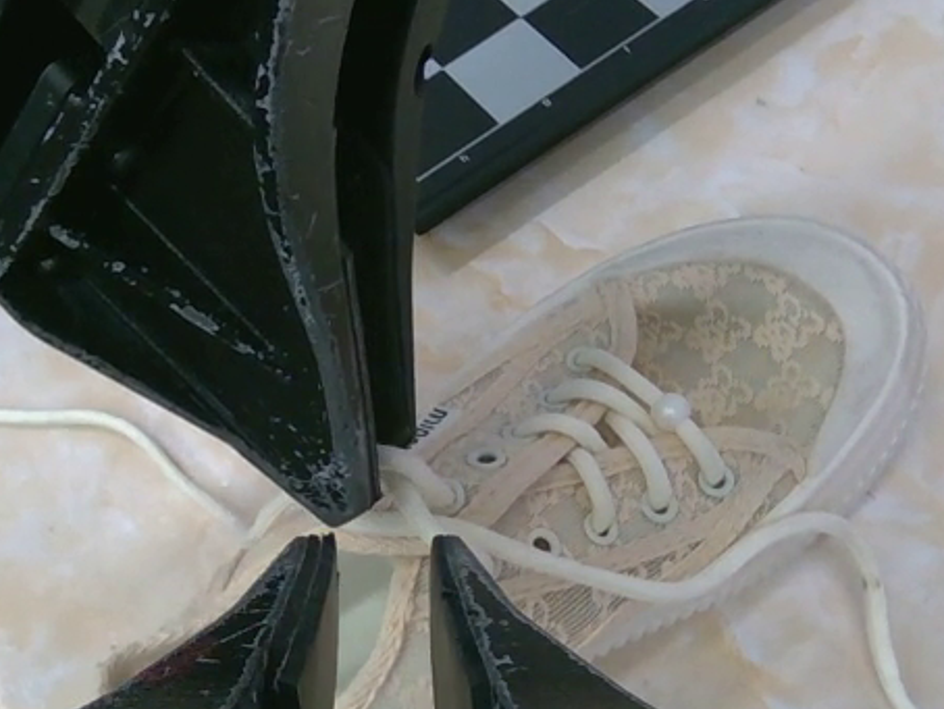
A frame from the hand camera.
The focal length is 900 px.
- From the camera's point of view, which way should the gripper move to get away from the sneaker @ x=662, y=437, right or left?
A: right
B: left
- B
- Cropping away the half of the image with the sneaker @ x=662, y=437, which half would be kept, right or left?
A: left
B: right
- A
